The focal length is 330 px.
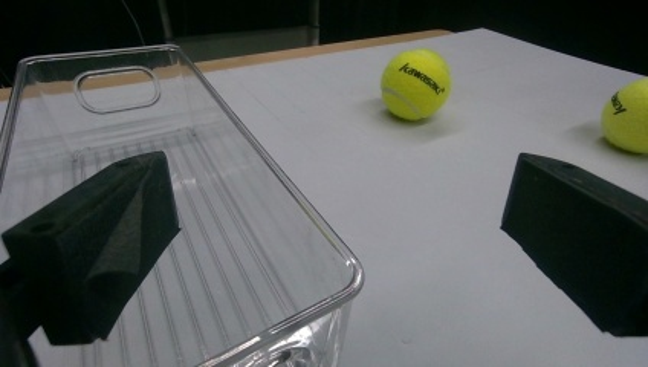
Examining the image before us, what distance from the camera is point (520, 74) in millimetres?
468

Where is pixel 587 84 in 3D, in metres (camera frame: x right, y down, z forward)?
(0.356, -0.134, 0.444)

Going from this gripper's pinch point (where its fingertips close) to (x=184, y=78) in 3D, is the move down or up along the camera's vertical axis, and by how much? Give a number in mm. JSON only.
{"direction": "up", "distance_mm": 82}

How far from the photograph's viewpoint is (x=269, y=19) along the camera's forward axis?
1660mm

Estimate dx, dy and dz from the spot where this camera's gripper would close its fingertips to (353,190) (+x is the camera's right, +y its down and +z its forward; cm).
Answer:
(1.7, 0.9, 13.9)

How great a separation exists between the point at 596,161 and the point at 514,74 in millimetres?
222

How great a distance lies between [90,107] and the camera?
0.865ft

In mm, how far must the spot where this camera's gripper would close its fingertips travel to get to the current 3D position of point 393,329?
99

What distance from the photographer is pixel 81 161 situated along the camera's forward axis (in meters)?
0.260

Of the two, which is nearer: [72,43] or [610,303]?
[610,303]

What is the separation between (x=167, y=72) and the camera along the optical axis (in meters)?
0.269

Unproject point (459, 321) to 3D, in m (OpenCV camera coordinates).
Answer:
(0.069, 0.070, 0.167)

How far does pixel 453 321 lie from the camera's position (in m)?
0.167

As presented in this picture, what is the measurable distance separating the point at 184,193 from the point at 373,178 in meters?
0.140

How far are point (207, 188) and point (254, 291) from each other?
3.77 inches

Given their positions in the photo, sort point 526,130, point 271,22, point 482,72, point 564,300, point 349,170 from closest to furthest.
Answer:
1. point 564,300
2. point 349,170
3. point 526,130
4. point 482,72
5. point 271,22

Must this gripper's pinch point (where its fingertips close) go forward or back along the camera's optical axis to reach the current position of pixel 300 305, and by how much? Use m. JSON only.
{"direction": "forward", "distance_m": 0.063}

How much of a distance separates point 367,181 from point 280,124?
0.371 feet

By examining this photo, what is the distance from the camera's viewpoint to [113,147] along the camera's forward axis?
0.277 meters

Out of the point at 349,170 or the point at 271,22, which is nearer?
the point at 349,170

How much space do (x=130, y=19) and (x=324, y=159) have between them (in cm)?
147.9

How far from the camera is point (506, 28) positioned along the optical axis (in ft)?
2.920

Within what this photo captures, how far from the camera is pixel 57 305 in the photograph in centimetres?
5.5

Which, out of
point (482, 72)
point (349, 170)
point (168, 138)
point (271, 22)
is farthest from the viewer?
point (271, 22)

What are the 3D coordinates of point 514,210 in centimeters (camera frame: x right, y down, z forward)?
(5.0, 0.7, 8.6)

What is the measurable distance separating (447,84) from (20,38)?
1.658 meters

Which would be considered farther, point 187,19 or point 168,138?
point 187,19
